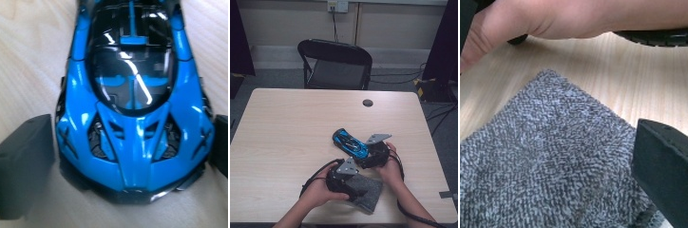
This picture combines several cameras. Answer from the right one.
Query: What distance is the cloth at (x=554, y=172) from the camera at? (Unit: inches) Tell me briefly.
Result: From the lens, the cloth at (x=554, y=172) is about 5.0 inches away.
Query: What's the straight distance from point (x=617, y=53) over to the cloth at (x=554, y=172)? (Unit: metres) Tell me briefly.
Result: distance from point (x=617, y=53) to the cloth at (x=554, y=172) is roughly 0.141 metres
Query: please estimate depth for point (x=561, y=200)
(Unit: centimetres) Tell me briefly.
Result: From the lens, point (x=561, y=200) is about 11.7 centimetres away.
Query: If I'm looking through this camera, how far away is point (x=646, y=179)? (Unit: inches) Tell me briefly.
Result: Point (x=646, y=179) has a depth from the camera of 3.8 inches.
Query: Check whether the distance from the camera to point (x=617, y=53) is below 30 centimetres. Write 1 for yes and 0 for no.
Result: 1
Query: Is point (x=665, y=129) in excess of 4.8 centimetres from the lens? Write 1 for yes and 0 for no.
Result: 1
